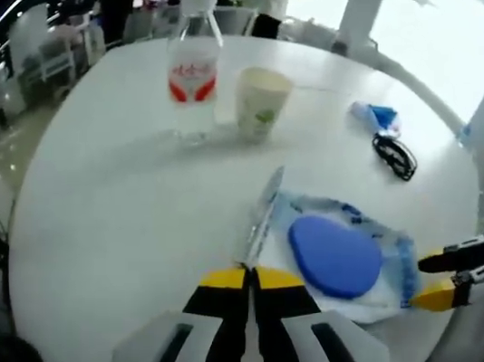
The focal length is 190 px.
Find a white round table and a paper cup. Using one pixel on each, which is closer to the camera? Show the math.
White round table: at (114, 208), depth ≈ 15.5 cm
Paper cup: at (262, 100), depth ≈ 18.8 cm
Comparison: 15.5 < 18.8
Answer: white round table
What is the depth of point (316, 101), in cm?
35.6
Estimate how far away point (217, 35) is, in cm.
13.1
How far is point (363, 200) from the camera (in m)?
0.215
